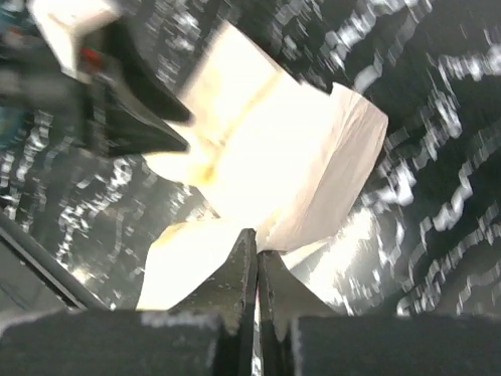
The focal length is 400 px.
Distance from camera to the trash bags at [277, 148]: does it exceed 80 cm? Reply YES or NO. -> NO
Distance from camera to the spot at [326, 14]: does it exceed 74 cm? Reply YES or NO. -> NO
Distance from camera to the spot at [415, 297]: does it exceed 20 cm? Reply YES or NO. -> YES
